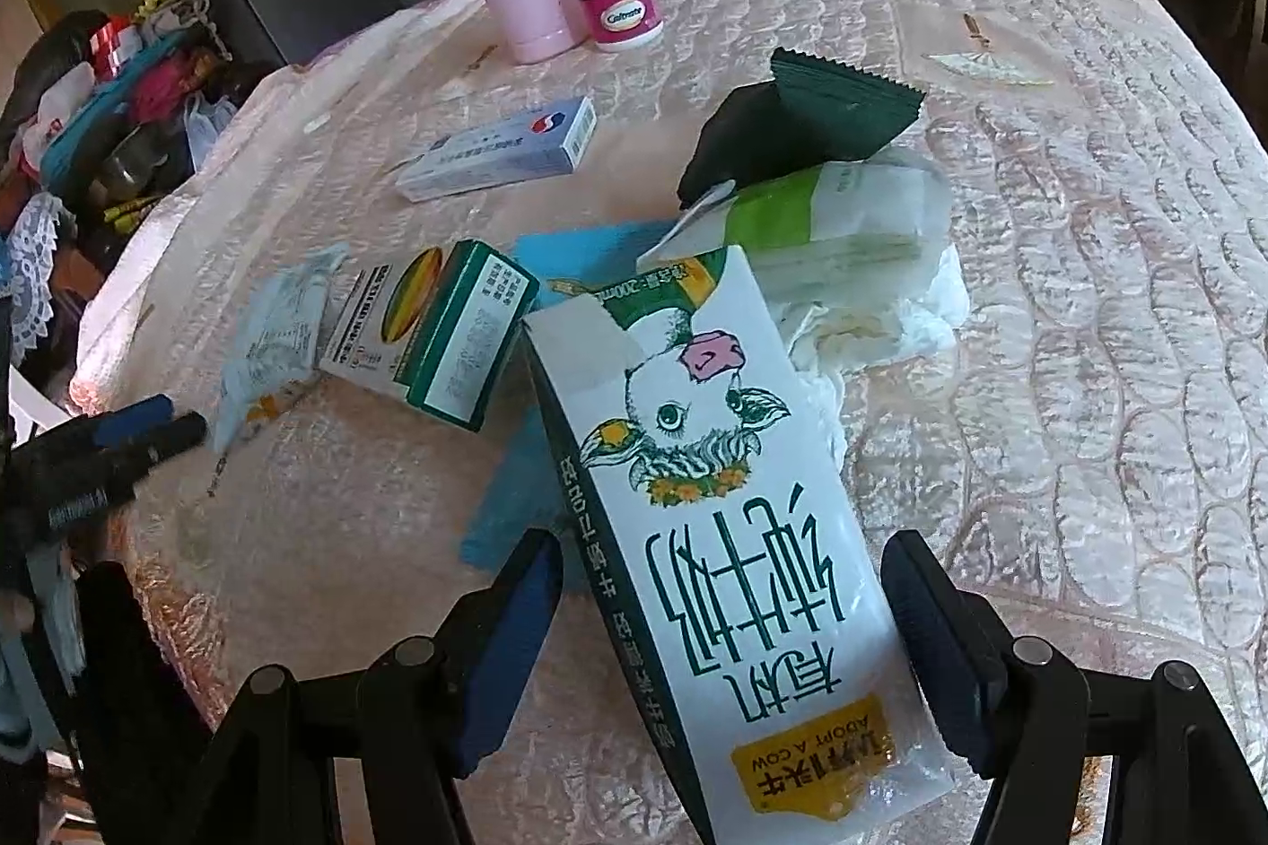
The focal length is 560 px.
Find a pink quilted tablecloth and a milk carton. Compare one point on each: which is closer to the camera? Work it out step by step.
Pink quilted tablecloth: at (1113, 318), depth ≈ 15.3 cm
Milk carton: at (727, 543), depth ≈ 9.0 cm
Comparison: 9.0 < 15.3
Answer: milk carton
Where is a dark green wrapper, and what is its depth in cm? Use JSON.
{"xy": [799, 121], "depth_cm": 12.8}
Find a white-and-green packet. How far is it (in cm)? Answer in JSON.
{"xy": [835, 211], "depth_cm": 12.4}
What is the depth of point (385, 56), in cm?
50.3
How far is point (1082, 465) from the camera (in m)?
0.133
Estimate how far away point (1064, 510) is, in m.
0.128
